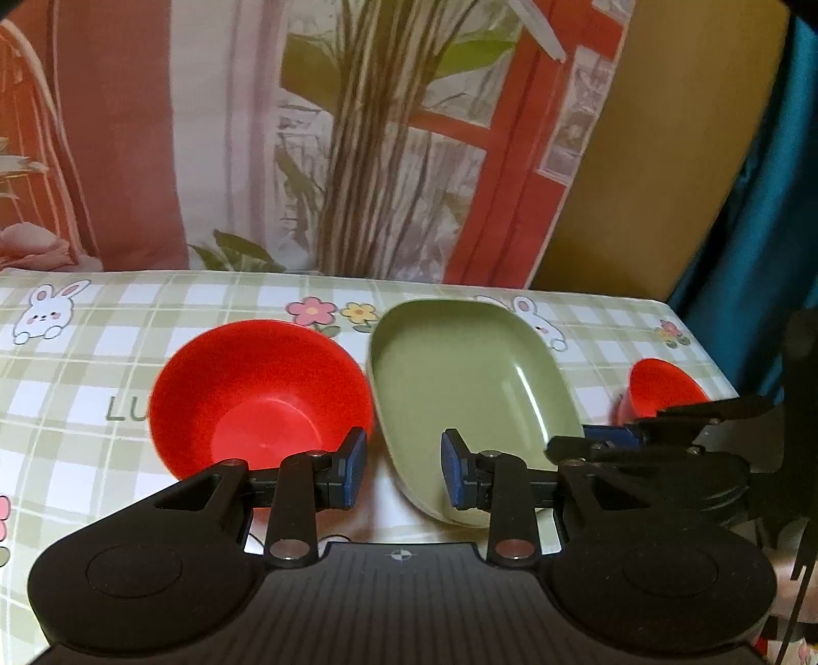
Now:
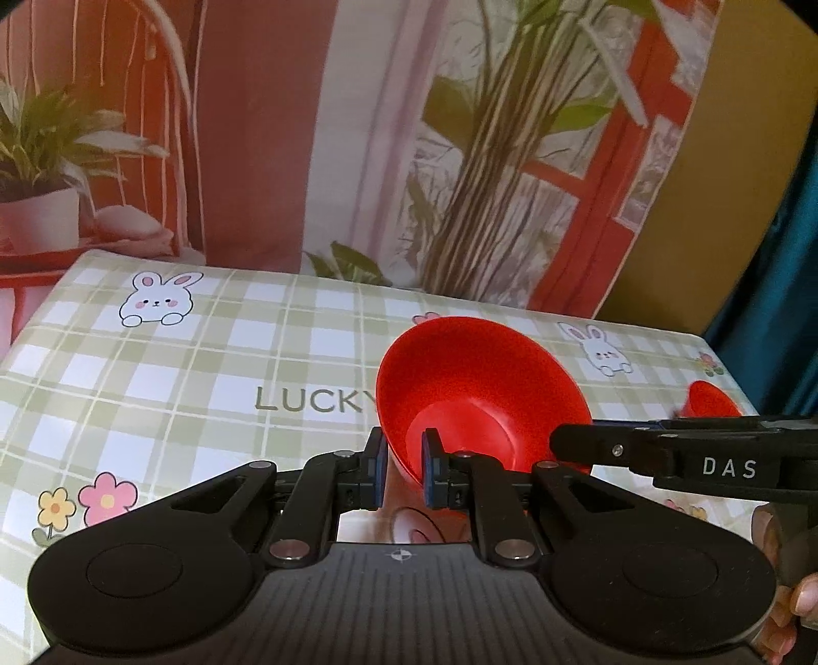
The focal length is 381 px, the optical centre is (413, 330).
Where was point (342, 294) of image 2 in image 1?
[216, 287]
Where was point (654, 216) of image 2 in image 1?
[588, 166]
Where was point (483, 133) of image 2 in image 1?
[353, 87]
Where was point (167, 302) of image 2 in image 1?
[52, 315]
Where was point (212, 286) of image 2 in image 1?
[93, 293]
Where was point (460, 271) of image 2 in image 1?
[358, 247]
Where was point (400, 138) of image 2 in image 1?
[258, 109]
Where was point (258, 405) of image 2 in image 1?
[109, 416]
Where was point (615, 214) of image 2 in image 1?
[537, 166]
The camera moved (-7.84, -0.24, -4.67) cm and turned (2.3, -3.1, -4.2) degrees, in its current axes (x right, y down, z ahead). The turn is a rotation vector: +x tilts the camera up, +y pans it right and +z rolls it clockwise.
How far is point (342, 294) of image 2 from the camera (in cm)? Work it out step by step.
Match in image 1: (216, 287)
Lens distortion: too large to triangulate
Depth ~ 33.1 cm
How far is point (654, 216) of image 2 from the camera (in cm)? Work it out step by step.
Match in image 1: (588, 166)
Lens distortion: too large to triangulate
Depth ~ 38.5 cm
